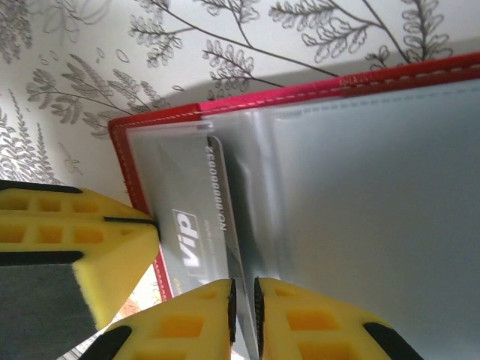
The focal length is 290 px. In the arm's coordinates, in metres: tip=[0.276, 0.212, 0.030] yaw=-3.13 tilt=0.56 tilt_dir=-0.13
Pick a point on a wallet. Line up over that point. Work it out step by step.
Wallet: at (300, 96)
Spot straight below the gripper: (260, 273)
Offset right in the picture ≈ 0.010 m
Offset up in the picture ≈ 0.059 m
Picture right, in the arm's axes = (cos(yaw), sin(yaw)) = (cos(-3.13), sin(-3.13)) = (-1.000, -0.012)
Picture up, in the arm's axes = (-sin(yaw), cos(yaw)) = (0.012, -1.000)
Move = offset right × picture right + offset up × picture up = 0.010 × (-1.000, -0.012) + 0.059 × (0.012, -1.000) = (-0.009, -0.059) m
New position = tip + move = (0.276, 0.212) + (-0.009, -0.059) = (0.267, 0.153) m
Distance to move = √((-0.009)² + (-0.059)²) = 0.060 m
Lined up already (within 0.02 m)? 0.060 ≥ 0.02, so no
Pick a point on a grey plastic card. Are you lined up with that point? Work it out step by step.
Grey plastic card: at (191, 210)
Spot straight below the gripper: (260, 273)
Offset right in the picture ≈ -0.029 m
Offset up in the picture ≈ 0.017 m
Picture right, in the arm's axes = (cos(yaw), sin(yaw)) = (cos(-3.13), sin(-3.13)) = (-1.000, -0.012)
Picture up, in the arm's axes = (-sin(yaw), cos(yaw)) = (0.012, -1.000)
Move = offset right × picture right + offset up × picture up = -0.029 × (-1.000, -0.012) + 0.017 × (0.012, -1.000) = (0.029, -0.017) m
New position = tip + move = (0.276, 0.212) + (0.029, -0.017) = (0.305, 0.195) m
Distance to move = √(0.029² + (-0.017)²) = 0.034 m
Lined up (within 0.02 m)? 0.034 ≥ 0.02, so no
